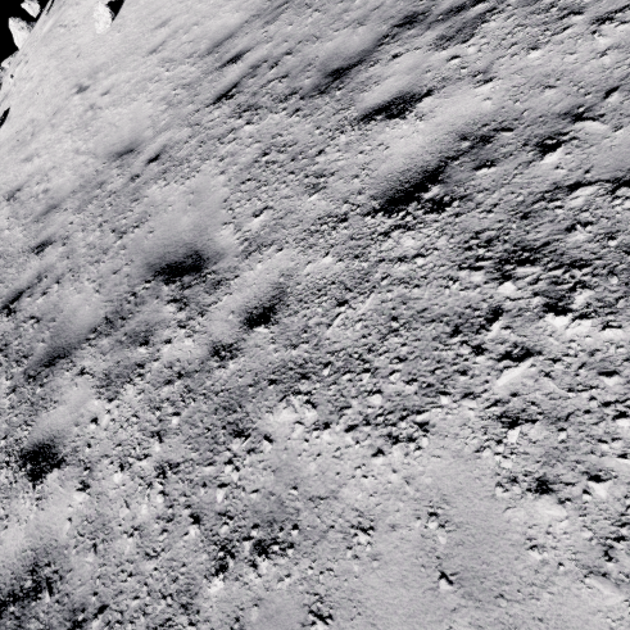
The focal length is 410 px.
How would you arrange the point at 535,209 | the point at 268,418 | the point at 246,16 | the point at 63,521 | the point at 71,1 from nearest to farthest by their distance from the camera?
the point at 535,209, the point at 268,418, the point at 63,521, the point at 246,16, the point at 71,1

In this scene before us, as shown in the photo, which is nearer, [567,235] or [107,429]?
[567,235]

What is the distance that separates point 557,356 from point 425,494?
2.68 feet

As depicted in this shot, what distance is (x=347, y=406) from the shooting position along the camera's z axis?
2.22 m

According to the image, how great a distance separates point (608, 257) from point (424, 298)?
89 cm

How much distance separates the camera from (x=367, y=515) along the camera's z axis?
74.4 inches

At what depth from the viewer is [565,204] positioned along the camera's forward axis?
200 centimetres

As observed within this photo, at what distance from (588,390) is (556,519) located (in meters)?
0.49

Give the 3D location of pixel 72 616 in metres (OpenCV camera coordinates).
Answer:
(-1.40, 1.75, 2.63)

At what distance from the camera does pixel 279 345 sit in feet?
9.07

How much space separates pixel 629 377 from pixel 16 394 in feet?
17.0

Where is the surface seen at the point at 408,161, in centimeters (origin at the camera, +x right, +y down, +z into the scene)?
(69, -113, 288)

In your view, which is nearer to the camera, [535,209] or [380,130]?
[535,209]

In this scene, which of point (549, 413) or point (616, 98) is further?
point (616, 98)

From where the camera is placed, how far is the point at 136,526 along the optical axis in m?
2.70

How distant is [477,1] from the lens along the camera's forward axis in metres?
3.31

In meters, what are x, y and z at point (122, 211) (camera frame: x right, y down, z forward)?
(-2.53, -1.40, 5.56)

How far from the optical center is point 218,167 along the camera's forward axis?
4.58 m

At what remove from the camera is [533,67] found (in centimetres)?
261

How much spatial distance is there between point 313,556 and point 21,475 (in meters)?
2.97

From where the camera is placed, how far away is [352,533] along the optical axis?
6.22 feet

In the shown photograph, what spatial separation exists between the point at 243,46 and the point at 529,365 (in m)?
6.67

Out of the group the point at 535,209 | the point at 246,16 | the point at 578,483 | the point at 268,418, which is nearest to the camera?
the point at 578,483
